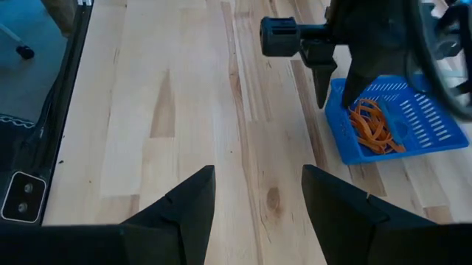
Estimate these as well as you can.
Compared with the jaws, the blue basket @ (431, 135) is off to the right.
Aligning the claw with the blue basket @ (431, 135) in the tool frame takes 0.254 meters to the right and 0.063 meters down.
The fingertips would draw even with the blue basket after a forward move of 0.210 meters.
